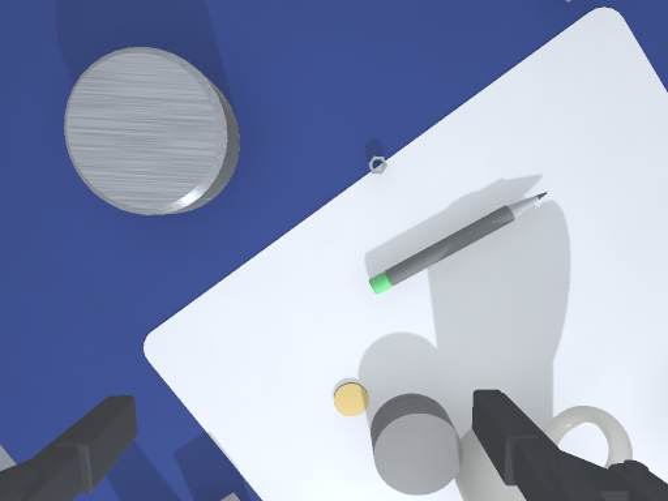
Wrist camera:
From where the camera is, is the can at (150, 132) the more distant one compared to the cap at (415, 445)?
No
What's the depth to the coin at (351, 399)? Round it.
About 10 inches
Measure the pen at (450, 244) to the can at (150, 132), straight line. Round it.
About 7 inches
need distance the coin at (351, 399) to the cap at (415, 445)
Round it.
About 2 inches
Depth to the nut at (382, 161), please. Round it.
About 9 inches
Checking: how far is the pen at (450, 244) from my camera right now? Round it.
About 9 inches
